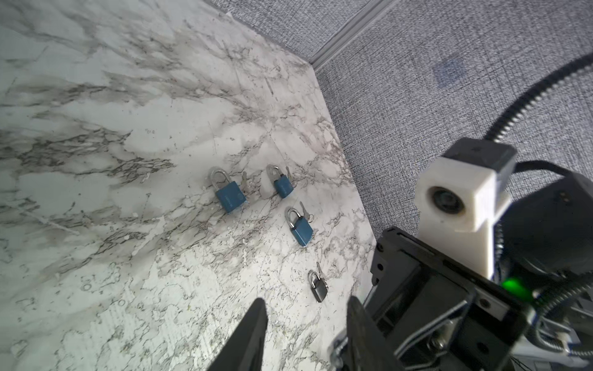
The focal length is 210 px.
Is the small dark padlock located at 318,283 right of the gripper or left of it? Format: JSON Answer: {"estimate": "right"}
What is the current distance between the fingertips and the blue padlock located at 283,184, in cm? Format: JSON Answer: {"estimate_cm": 32.5}
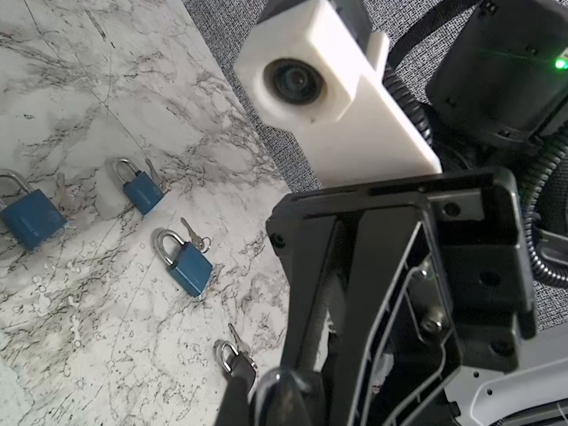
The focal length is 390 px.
Is the blue padlock located at 144,192 right of the gripper or left of it? Format: JSON Answer: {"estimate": "left"}
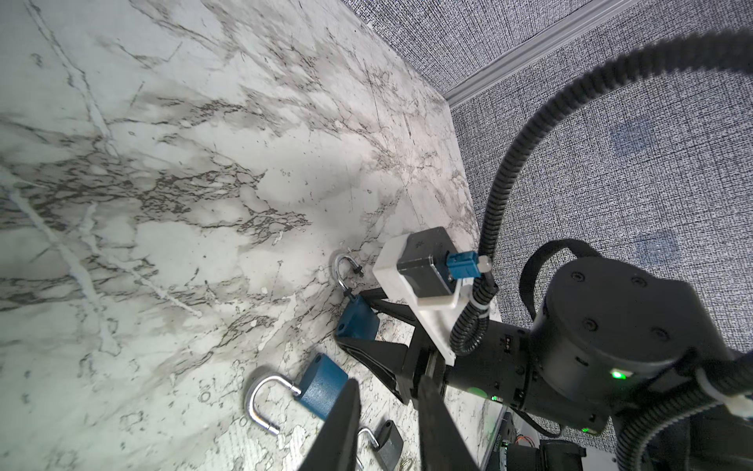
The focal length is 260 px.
Is the blue metal padlock located at 325,378 right of the gripper or left of it? Format: JSON Answer: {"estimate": "left"}
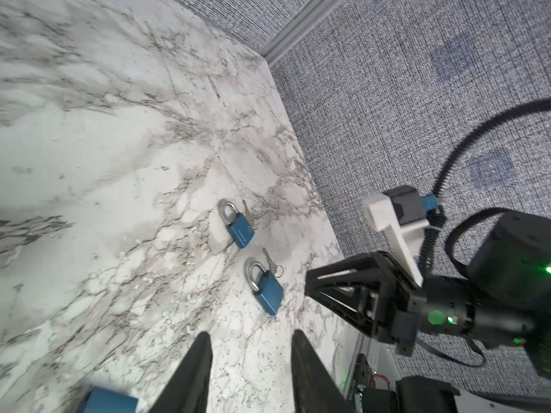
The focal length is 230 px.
Is the blue metal padlock located at 238,227 right of the gripper or left of it? Format: JSON Answer: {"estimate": "left"}
